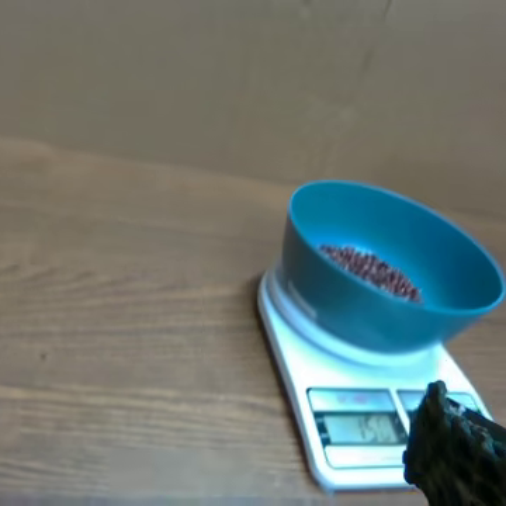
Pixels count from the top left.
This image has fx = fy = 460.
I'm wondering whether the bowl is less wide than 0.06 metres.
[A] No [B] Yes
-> [A]
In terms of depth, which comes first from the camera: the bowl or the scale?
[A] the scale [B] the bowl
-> [A]
